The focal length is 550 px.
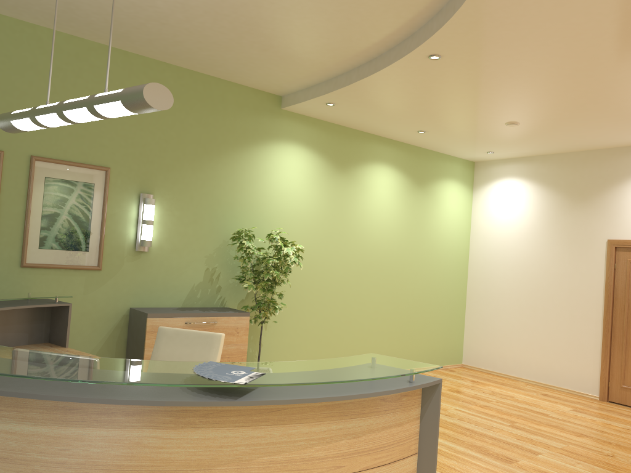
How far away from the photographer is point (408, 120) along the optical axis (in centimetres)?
666

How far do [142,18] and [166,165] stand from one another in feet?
5.07

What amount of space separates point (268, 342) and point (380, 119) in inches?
119

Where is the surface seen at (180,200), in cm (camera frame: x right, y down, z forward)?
(-143, -38, 576)

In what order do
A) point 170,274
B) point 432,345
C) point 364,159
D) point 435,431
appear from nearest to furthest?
point 435,431 → point 170,274 → point 364,159 → point 432,345

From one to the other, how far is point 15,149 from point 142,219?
4.11 feet

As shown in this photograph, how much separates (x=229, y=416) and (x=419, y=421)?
99 cm

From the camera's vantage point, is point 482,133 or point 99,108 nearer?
point 99,108

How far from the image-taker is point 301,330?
6.80 m

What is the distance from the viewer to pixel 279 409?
210 cm

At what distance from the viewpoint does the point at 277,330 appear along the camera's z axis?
6.58 meters

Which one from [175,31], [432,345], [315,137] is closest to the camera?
[175,31]

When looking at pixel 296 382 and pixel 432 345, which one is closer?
pixel 296 382

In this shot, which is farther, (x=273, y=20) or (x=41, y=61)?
(x=41, y=61)

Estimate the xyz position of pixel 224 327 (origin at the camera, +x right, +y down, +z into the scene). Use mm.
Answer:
(-928, 934, 5577)

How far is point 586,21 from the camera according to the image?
3.74 m

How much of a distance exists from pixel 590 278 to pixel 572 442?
282cm

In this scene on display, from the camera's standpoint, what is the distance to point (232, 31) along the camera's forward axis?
4.72 m

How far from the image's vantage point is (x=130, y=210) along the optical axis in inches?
214

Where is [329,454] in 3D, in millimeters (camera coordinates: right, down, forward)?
(56, 879, 2206)

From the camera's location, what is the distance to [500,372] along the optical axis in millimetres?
8316

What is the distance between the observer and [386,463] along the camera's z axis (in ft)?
7.87

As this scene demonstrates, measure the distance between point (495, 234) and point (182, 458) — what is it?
7.42 metres
